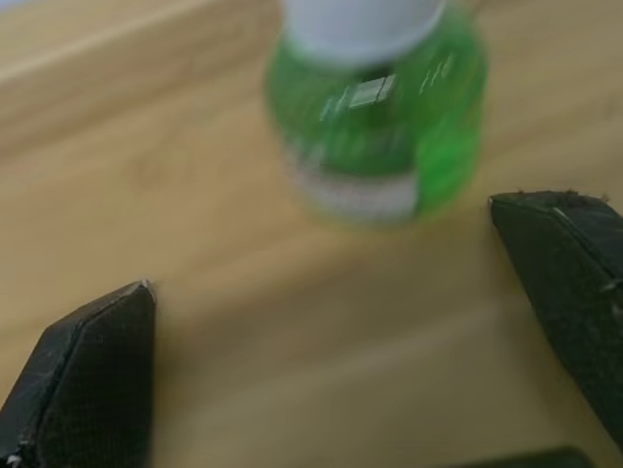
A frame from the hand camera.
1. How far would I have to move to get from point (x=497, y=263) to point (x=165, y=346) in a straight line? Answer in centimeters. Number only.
7.2
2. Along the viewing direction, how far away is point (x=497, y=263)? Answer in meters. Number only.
0.113
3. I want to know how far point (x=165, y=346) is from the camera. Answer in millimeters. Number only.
111
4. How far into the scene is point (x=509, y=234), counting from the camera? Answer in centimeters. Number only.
10.3
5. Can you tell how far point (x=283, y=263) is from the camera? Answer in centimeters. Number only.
12.4
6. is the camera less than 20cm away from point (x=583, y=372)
yes
